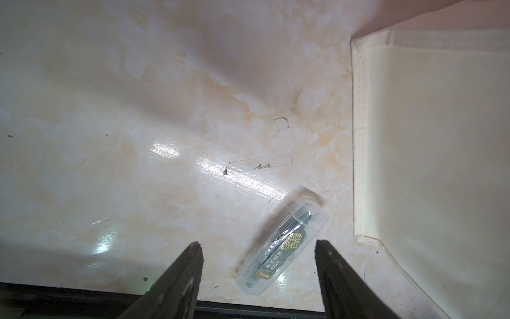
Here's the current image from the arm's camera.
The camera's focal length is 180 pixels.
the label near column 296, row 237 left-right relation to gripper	Right.
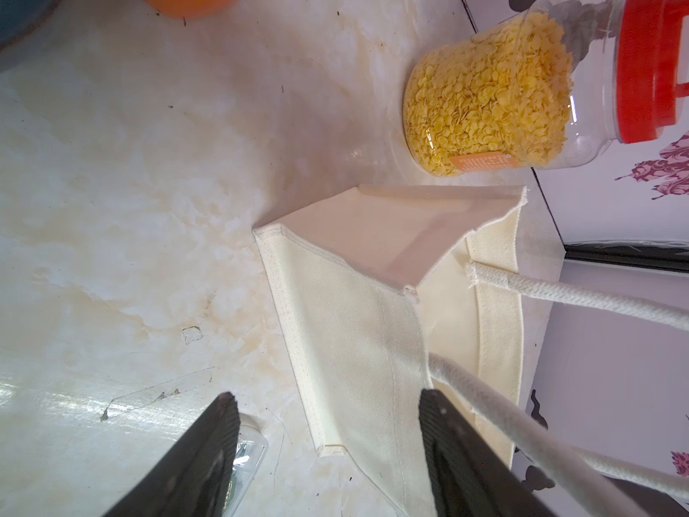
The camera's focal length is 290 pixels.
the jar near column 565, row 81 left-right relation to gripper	Right.
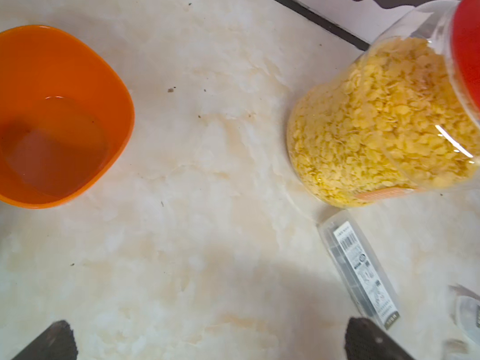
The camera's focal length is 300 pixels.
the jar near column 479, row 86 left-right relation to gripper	Right.
